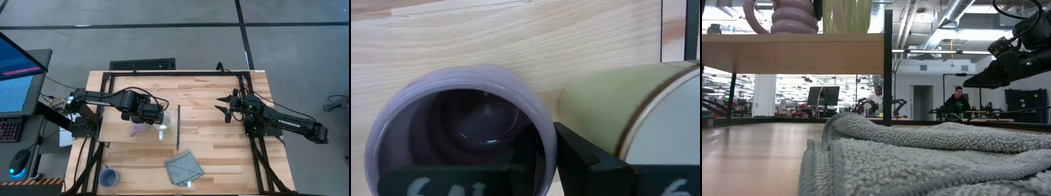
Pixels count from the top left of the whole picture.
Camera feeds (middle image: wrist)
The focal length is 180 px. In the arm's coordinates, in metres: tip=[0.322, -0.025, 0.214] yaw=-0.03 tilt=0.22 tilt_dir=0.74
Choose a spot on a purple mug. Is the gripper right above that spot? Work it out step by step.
Purple mug: pixel (460, 136)
Where the gripper would land: (543, 130)
Gap right in the picture ≈ -0.060 m
Gap up in the picture ≈ -0.021 m
Picture right, in the arm's axes = (cos(yaw), sin(yaw)) = (cos(-0.03), sin(-0.03)) = (1.000, -0.030)
Picture up, in the arm's axes = (-sin(yaw), cos(yaw)) = (0.030, 1.000)
Move = gap right × picture right + gap up × picture up = -0.060 × (1.000, -0.030) + (-0.021) × (0.030, 1.000) = (-0.061, -0.019) m
New position = tip + move = (0.322, -0.025) + (-0.061, -0.019) = (0.261, -0.044) m
Length of the move = √((-0.061)² + (-0.019)²) = 0.064 m
Lined up (within 0.02 m)? 0.064 ≥ 0.02, so no
